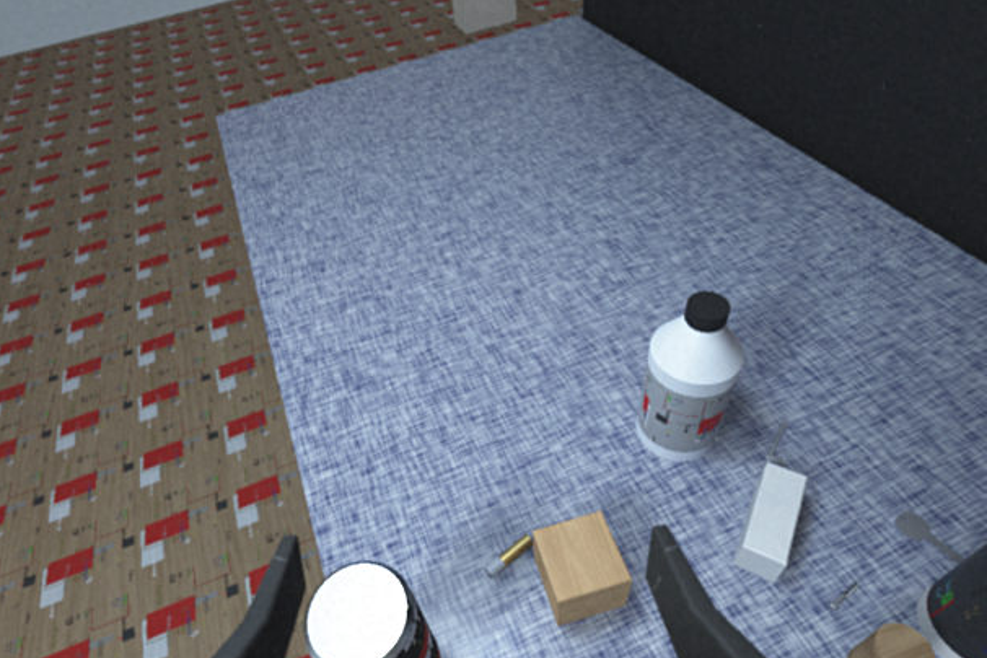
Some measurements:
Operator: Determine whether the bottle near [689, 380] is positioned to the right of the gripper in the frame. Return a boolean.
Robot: True
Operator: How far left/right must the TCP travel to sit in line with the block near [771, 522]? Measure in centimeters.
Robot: 22.9 centimeters right.
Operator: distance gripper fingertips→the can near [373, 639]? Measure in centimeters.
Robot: 20.9 centimeters.
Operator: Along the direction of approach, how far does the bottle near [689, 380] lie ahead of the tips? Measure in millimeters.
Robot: 264 millimeters.
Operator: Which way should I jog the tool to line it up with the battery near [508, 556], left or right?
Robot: Right.
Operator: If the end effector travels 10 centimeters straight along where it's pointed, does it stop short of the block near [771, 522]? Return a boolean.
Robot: True
